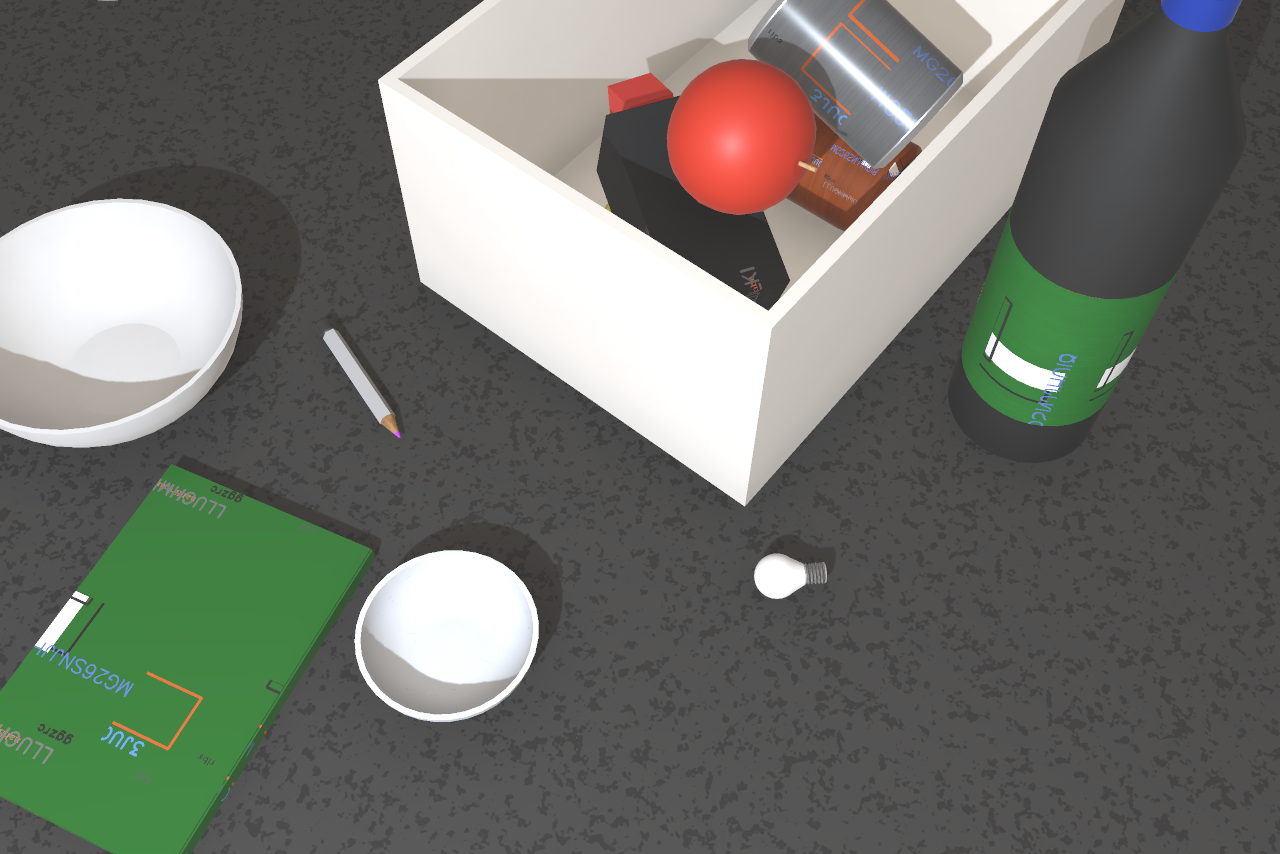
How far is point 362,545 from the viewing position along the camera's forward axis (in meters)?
0.729

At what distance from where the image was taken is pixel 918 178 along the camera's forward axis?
2.199 feet

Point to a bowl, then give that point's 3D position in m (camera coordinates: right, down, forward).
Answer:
(112, 321), at (-0.329, -0.066, 0.819)

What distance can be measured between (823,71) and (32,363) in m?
0.501

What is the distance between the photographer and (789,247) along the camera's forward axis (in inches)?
33.78

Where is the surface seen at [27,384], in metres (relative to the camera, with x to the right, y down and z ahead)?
(-0.365, -0.025, 0.784)

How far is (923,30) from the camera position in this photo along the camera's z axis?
3.046ft

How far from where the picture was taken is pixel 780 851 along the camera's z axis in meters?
0.651

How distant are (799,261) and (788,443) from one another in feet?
0.497

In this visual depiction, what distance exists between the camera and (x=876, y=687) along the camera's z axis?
2.289ft

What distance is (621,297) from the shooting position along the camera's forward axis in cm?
68.7

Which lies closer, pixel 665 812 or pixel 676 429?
pixel 665 812

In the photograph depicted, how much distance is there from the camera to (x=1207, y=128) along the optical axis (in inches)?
22.32

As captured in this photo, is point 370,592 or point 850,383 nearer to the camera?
point 370,592

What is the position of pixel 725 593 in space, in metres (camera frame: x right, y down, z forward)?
(0.047, 0.092, 0.727)

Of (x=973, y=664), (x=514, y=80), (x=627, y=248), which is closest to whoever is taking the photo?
(x=627, y=248)

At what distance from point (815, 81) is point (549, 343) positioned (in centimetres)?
21.6

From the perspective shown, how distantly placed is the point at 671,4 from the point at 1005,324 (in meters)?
0.347
